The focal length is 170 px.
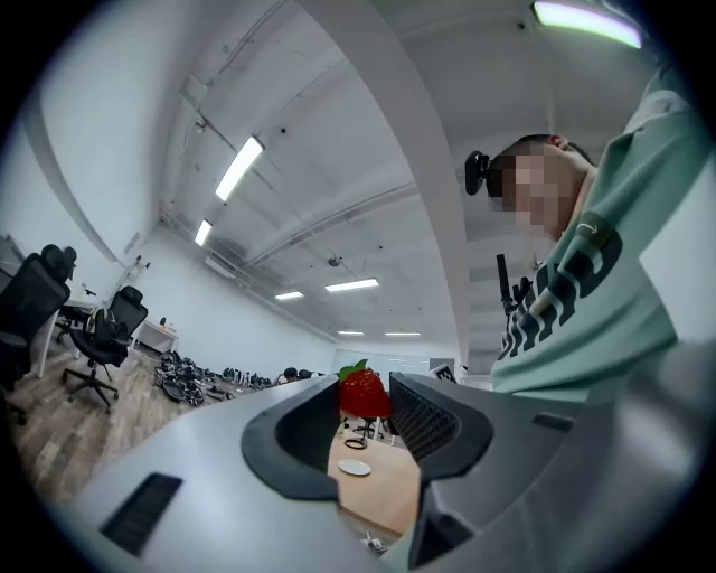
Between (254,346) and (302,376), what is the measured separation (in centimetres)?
356.1

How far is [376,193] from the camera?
225.0cm

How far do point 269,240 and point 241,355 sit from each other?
3.843 metres

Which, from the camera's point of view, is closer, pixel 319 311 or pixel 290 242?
pixel 290 242

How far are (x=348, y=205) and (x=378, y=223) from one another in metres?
0.657

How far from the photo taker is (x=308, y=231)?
3065 mm

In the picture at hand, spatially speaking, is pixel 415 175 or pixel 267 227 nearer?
pixel 415 175

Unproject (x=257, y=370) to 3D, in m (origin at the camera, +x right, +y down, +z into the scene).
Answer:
(-3.518, 2.777, 4.954)

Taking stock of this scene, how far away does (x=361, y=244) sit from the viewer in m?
3.441

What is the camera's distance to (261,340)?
5.269m

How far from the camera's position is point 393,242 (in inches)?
127.16

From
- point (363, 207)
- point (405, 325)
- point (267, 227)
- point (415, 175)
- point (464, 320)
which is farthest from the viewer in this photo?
point (405, 325)

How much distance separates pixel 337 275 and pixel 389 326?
345.7 centimetres

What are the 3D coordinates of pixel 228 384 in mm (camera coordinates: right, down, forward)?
(-3745, 2687, 3714)

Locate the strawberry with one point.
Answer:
(364, 392)

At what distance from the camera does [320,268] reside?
4.506m

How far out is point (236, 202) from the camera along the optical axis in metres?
2.646

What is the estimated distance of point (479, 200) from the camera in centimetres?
205.1
